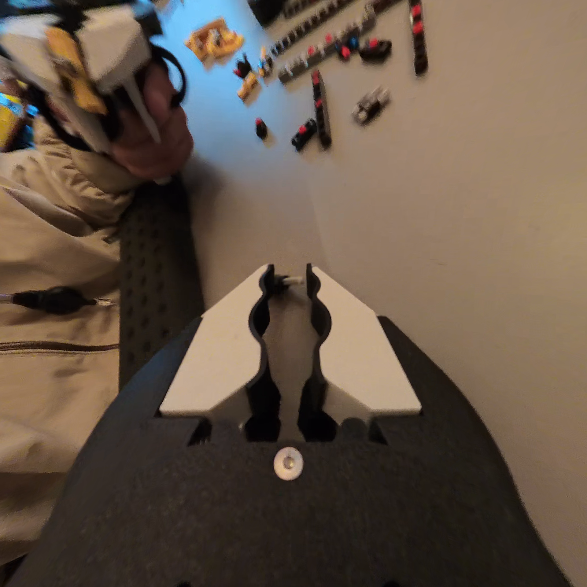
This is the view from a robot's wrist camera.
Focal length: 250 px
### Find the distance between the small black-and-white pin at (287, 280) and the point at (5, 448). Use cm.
Roughly 22.2 centimetres.

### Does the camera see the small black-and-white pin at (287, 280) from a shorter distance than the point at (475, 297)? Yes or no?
No.

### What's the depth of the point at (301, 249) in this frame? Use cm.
Roughly 16.8 centimetres.

